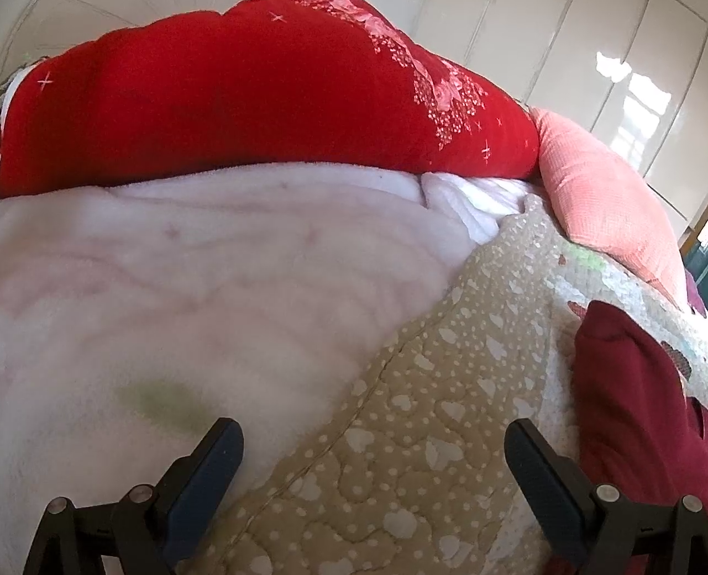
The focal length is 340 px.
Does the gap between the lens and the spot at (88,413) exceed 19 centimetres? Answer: No.
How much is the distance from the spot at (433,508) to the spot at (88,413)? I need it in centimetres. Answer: ~14.1 centimetres.
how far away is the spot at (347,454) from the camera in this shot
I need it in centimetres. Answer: ~12.0 centimetres.
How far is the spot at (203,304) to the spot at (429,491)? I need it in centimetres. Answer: ~14.0 centimetres.
